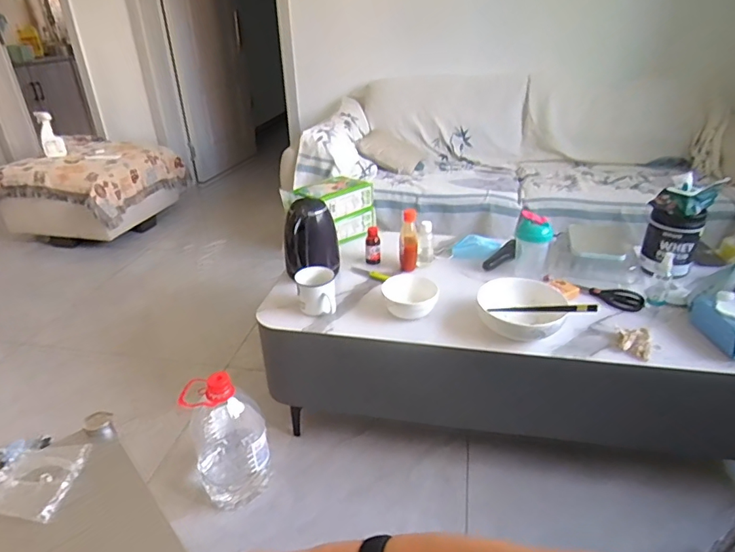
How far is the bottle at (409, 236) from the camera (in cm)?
136.1
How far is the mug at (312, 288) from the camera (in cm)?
118.9
